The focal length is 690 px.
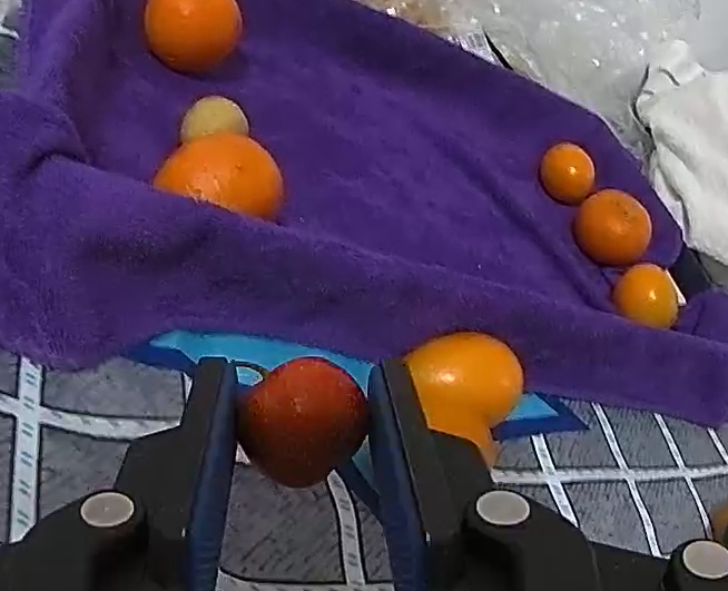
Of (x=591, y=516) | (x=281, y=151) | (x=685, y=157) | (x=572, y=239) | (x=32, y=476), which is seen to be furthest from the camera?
(x=685, y=157)

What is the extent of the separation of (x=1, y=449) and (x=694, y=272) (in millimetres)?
345

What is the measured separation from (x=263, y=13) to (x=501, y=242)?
6.44 inches

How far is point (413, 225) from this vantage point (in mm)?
281

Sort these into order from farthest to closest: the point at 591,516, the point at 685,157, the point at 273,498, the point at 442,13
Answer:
the point at 685,157 → the point at 442,13 → the point at 591,516 → the point at 273,498

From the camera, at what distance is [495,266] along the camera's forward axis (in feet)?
0.97

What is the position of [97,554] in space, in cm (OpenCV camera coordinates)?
(-3.0, 3.1, 7.1)

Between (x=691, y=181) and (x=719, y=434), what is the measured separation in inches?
8.37

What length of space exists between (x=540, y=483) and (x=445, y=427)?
0.06 metres

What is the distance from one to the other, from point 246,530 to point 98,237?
0.08 m

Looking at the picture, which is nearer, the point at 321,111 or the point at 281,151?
the point at 281,151

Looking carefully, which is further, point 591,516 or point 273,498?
point 591,516

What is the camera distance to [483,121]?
0.39 metres

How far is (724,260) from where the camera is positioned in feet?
1.39

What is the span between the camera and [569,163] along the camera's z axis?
36.7 cm

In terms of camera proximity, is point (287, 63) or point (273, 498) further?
point (287, 63)

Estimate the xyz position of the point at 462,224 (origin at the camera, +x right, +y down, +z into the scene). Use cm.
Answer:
(4.4, -3.1, 30.5)

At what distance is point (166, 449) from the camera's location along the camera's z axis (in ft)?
0.30

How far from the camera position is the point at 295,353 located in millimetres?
202

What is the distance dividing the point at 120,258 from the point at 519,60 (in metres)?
0.36

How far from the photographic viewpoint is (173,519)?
0.08 metres

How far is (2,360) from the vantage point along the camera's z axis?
151mm

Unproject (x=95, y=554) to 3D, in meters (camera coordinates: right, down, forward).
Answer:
(-0.030, 0.031, 0.071)
